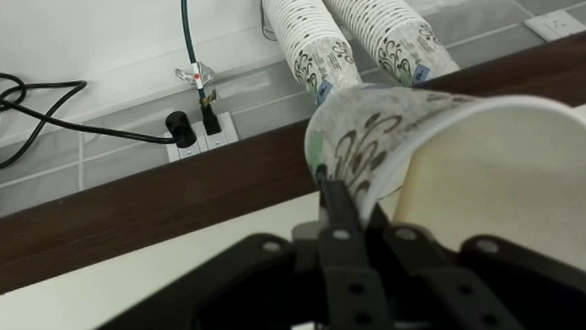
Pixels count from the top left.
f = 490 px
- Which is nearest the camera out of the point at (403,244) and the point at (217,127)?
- the point at (403,244)
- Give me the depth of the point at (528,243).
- 18.9cm
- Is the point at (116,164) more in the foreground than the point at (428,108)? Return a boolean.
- false
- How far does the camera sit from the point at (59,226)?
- 27.7cm
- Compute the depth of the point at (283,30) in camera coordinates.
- 75.8cm
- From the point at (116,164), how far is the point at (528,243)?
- 69.8cm
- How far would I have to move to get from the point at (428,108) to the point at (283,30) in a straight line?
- 63.2cm
